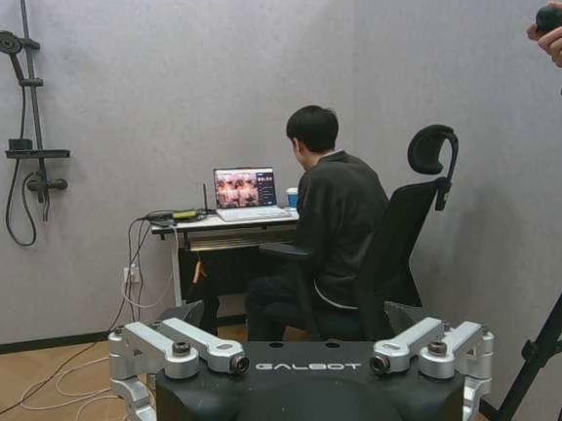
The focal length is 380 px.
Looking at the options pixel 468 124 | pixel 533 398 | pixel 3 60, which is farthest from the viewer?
pixel 3 60

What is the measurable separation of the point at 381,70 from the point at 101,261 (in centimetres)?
191.8

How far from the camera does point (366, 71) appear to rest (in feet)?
7.485

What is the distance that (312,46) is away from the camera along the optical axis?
235.7 cm

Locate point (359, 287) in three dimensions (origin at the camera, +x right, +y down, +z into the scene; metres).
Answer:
(0.266, 0.263, 1.291)

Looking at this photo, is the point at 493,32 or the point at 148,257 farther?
the point at 148,257

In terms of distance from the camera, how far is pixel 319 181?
134.9 cm

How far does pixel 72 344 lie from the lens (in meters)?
2.193

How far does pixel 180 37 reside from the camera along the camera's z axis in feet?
7.077

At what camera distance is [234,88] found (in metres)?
2.266

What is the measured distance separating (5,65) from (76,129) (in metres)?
0.444

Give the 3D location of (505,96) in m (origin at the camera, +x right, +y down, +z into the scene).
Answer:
(0.790, -0.399, 1.353)

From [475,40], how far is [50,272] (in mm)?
2368

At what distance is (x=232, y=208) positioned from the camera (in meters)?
2.120

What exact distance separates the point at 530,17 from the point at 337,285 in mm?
1080

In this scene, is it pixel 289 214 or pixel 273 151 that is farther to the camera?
pixel 273 151

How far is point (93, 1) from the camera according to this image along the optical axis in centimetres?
202.7

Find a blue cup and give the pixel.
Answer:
(291, 197)
